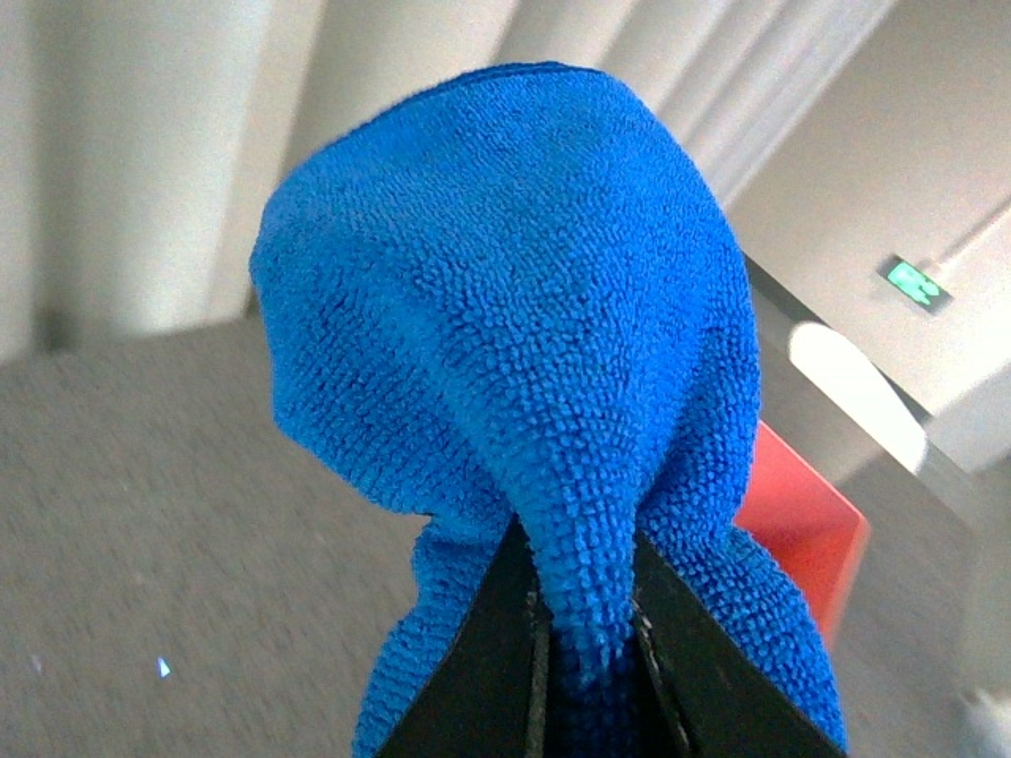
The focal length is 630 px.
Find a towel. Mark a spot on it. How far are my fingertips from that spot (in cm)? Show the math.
Where the fingertips would meet: at (560, 521), depth: about 10.2 cm
Towel: at (506, 316), depth: about 9.3 cm
Ahead = object depth - fingertip depth = 9.3 - 10.2 = -0.9 cm
Right of the fingertips: about -0.9 cm
Down from the fingertips: about -3.2 cm
Straight-line distance = sqrt(ahead^2 + right^2 + down^2) = sqrt((-0.9)^2 + (-0.9)^2 + (-3.2)^2) = 3.4 cm
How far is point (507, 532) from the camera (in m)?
0.086
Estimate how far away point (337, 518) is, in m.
0.434
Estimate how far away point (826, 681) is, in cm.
9.6
